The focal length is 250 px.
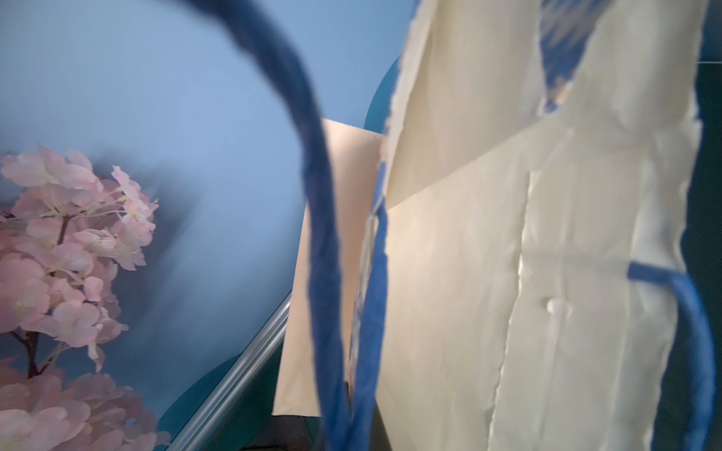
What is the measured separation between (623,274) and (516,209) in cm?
5.5

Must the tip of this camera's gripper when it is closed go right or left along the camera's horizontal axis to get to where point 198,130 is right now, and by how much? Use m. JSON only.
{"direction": "left", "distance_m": 0.190}

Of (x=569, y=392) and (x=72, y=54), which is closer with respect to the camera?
(x=569, y=392)

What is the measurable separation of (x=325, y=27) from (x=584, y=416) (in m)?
0.428

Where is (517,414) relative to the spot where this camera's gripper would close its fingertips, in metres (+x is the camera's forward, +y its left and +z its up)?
(0.038, -0.084, -0.037)

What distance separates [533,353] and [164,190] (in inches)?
15.30

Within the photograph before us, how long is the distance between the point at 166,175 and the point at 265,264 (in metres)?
0.196

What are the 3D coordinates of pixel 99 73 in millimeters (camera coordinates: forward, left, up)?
(237, 242, 145)

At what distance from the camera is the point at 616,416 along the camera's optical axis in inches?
4.70

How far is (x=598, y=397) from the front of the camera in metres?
0.123

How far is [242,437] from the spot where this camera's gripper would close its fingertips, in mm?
526

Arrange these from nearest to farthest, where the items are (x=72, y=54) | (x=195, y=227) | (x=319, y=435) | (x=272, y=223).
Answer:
1. (x=319, y=435)
2. (x=72, y=54)
3. (x=195, y=227)
4. (x=272, y=223)

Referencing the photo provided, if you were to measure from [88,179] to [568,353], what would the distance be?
377 millimetres

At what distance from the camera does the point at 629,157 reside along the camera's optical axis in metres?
0.108

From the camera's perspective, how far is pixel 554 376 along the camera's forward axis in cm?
13.1

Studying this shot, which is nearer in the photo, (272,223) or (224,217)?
(224,217)

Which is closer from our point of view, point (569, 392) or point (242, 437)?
point (569, 392)

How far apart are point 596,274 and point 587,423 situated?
0.069m

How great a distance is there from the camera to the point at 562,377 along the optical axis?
0.426ft

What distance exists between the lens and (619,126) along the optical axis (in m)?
0.104

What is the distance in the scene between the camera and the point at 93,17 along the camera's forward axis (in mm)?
220

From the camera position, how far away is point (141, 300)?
35.1cm

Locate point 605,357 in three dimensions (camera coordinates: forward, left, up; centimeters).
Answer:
(12.4, -12.3, -5.5)

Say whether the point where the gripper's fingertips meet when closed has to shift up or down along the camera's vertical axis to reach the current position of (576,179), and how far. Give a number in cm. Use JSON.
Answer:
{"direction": "up", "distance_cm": 7.7}

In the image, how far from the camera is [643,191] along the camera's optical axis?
0.361 feet

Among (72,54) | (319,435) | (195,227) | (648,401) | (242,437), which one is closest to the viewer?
(319,435)

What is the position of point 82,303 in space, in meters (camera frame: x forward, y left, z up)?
(0.214, 0.233, -0.052)
